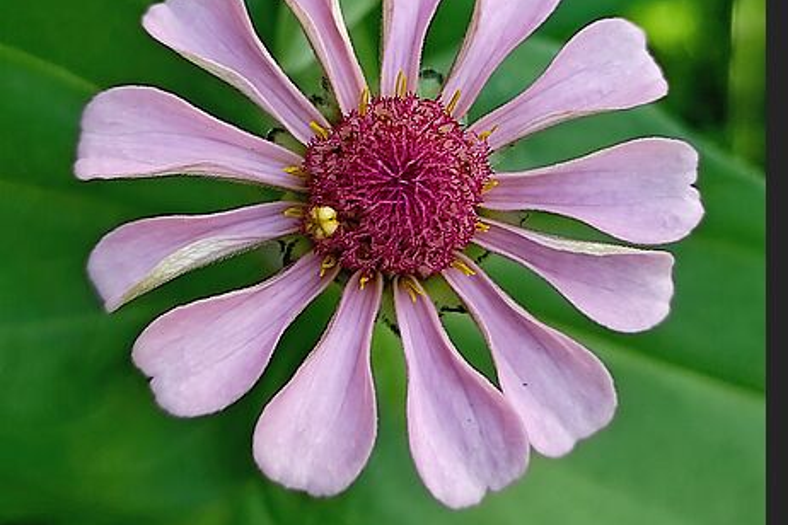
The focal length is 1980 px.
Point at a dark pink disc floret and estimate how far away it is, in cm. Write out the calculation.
Position in the image: (398, 186)
Endpoints: (345, 268), (446, 109)
Size in pixels = sqrt((446 - 345)^2 + (268 - 109)^2) = 188 px
Physical size ≈ 1.7 cm
Depth = focal length * physical size / size in pixels = 1980 * 1.7 / 188 = 17.9 cm
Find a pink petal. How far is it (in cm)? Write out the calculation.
Position in the image: (454, 413)
Endpoints: (398, 282), (485, 493)
Size in pixels = sqrt((485 - 398)^2 + (493 - 282)^2) = 228 px
Physical size ≈ 2.0 cm
Depth = focal length * physical size / size in pixels = 1980 * 2.0 / 228 = 17.4 cm
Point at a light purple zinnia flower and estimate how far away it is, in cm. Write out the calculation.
Position in the image: (393, 212)
Endpoints: (86, 135), (669, 283)
Size in pixels = sqrt((669 - 86)^2 + (283 - 135)^2) = 601 px
Physical size ≈ 5.5 cm
Depth = focal length * physical size / size in pixels = 1980 * 5.5 / 601 = 18.1 cm
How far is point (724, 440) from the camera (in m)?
0.199
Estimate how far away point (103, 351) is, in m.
0.182
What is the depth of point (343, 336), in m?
0.179
